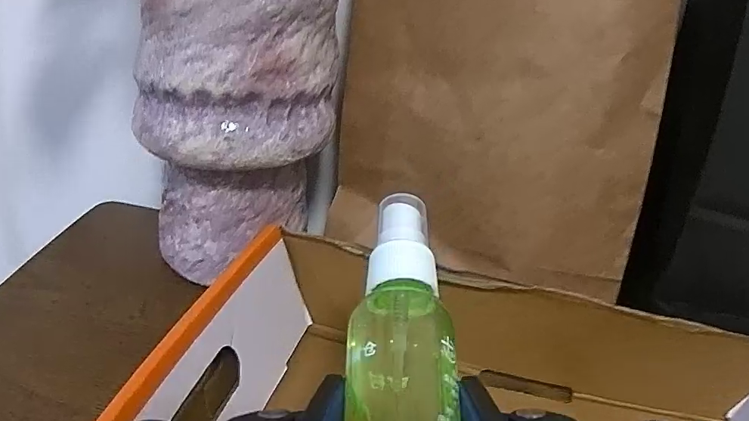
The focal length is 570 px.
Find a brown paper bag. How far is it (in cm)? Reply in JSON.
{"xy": [498, 94], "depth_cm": 33.5}
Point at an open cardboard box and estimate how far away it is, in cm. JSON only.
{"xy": [558, 344], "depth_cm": 32.0}
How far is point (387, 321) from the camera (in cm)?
15.1
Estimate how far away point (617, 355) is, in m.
0.314
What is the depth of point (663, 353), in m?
0.306
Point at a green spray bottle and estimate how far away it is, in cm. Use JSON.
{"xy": [403, 397], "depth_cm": 13.3}
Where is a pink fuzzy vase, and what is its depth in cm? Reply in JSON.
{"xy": [237, 87], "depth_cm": 29.2}
